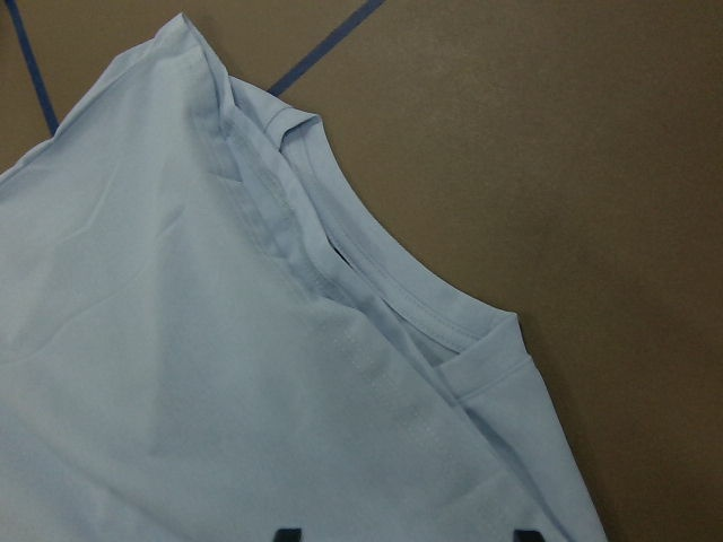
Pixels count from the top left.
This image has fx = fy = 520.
1. What is the distance between the camera and the spot at column 22, row 166? Reply in plain English.
It's about 40.6 cm away.
2. Find which of the spot at column 536, row 475 and the spot at column 407, row 137 lies farther from the camera. Reply in plain English.
Looks like the spot at column 407, row 137.
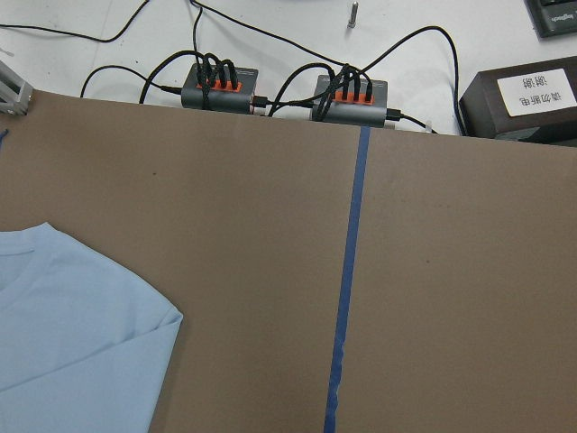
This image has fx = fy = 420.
3. What is the distance between the camera and the spot at column 118, row 87? Reply in plain English.
It's about 58.7 cm away.
4. Find which of the spot at column 534, row 54 and the spot at column 152, row 218 lies farther from the camera. Reply in plain English.
Looks like the spot at column 534, row 54.
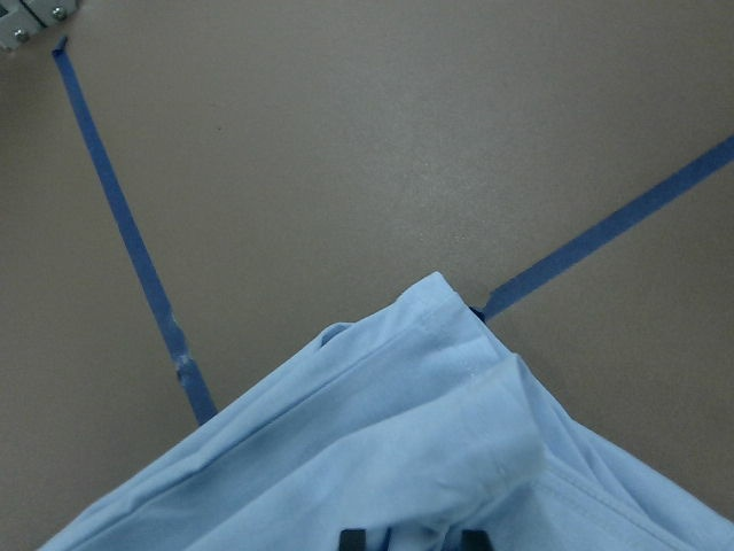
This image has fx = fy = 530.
5. What is the distance between the camera and the spot at column 240, row 101? Reply in plain English.
It's about 33.0 cm away.
6. Find which of the spot at column 404, row 39 and the spot at column 159, row 454 lies farther from the camera. Reply in plain English.
Looks like the spot at column 404, row 39.
